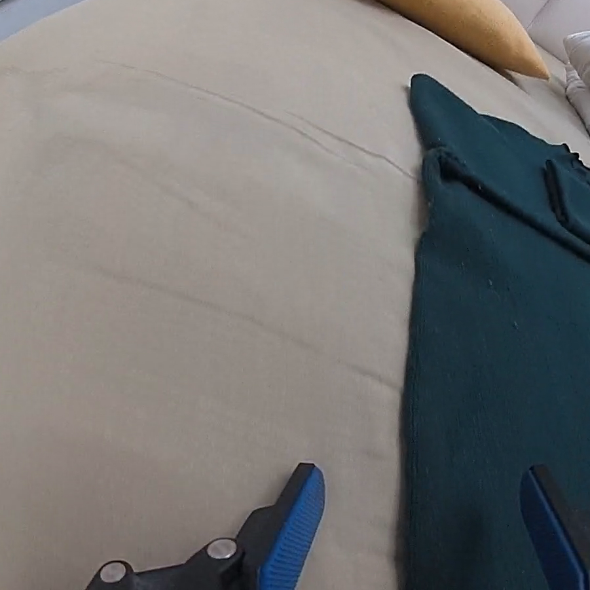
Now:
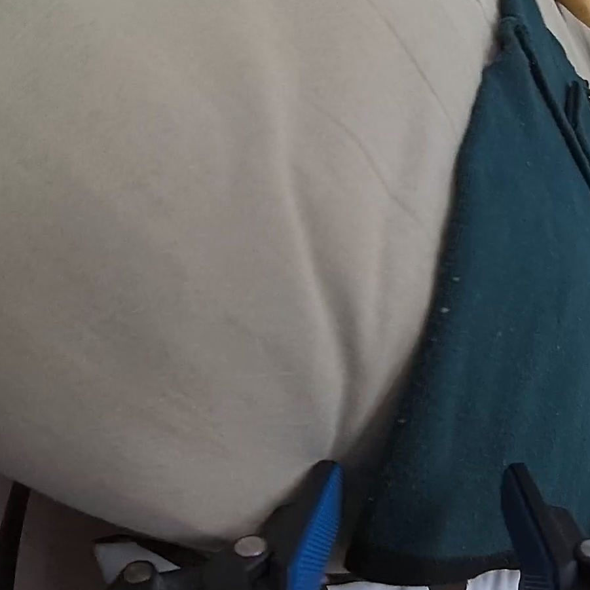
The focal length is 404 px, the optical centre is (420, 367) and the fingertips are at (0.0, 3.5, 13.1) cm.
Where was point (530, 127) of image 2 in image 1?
[501, 276]
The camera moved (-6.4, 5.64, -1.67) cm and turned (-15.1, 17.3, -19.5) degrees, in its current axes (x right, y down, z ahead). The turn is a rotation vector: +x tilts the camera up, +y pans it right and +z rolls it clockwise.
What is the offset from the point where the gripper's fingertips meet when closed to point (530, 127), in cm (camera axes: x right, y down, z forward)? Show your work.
Same point in image 1: (501, 276)
Lens distortion: too large to triangulate
Depth ≈ 19.7 cm
Right of the camera ≈ 6.4 cm
Down from the camera ≈ -13.9 cm
Offset = (right, down, depth) − fingertips = (6.4, -13.9, 19.7) − (0.0, 3.5, 13.1) = (6.4, -17.4, 6.6) cm
Would closing now pinch that exact spot? no
